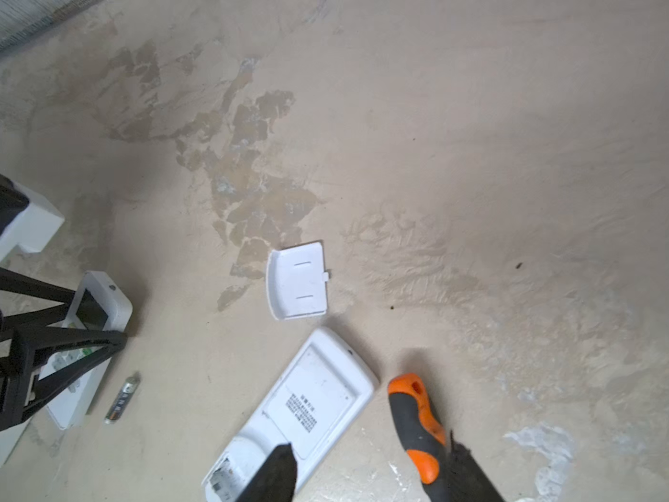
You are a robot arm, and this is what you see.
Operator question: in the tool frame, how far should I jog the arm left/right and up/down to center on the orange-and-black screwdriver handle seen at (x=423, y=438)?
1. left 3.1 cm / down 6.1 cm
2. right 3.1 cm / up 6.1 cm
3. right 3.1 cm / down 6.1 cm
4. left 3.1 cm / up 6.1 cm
3
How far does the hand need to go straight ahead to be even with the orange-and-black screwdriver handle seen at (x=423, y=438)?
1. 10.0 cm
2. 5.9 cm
2
